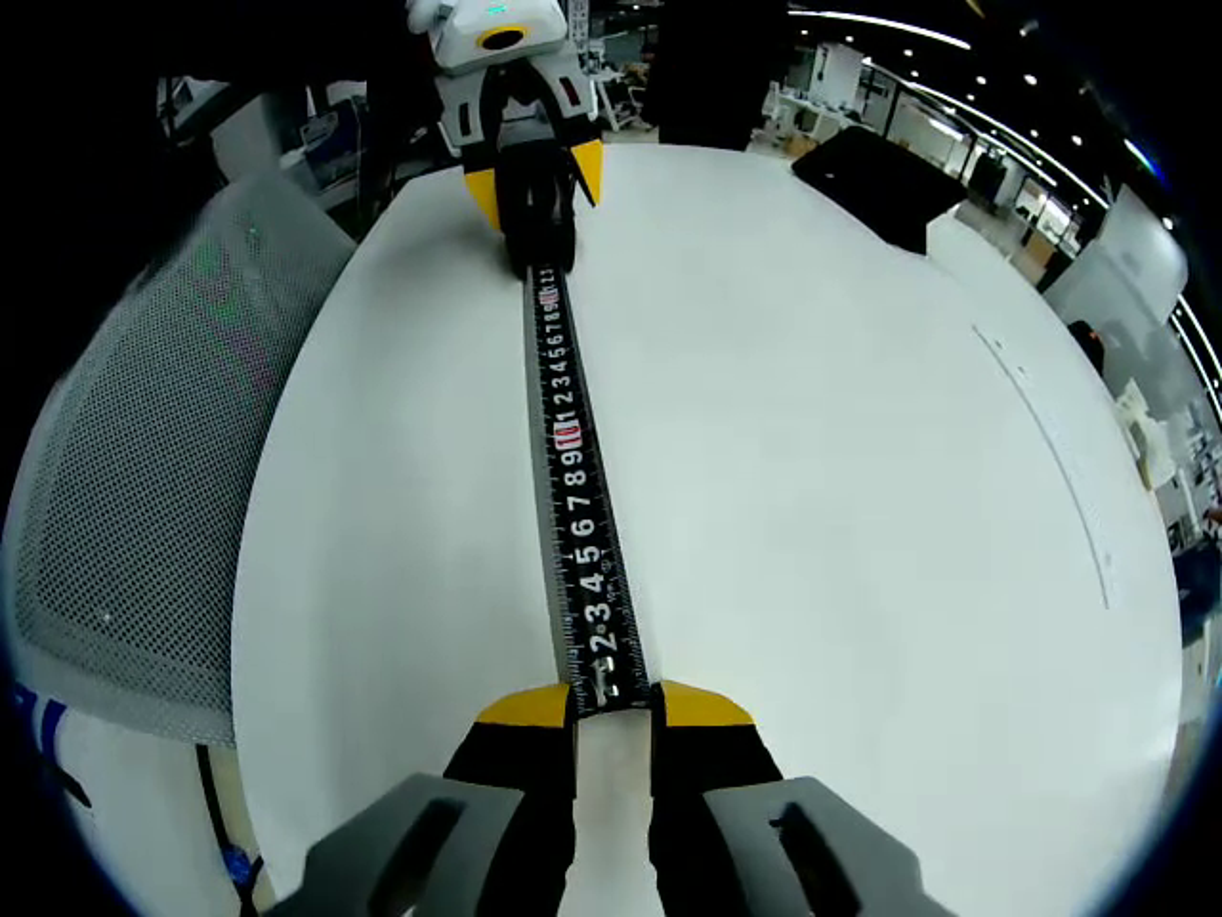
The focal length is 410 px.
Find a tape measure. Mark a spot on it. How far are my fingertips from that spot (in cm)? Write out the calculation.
Where the fingertips would meet: at (627, 668), depth: about 12.5 cm
Tape measure: at (600, 654), depth: about 12.0 cm
Ahead = object depth - fingertip depth = 12.0 - 12.5 = -0.5 cm
Right of the fingertips: about -0.9 cm
Down from the fingertips: about -0.8 cm
Straight-line distance = sqrt(ahead^2 + right^2 + down^2) = sqrt((-0.5)^2 + (-0.9)^2 + (-0.8)^2) = 1.3 cm
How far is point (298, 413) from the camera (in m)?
0.18
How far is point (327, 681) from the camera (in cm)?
11.9
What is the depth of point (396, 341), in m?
0.20
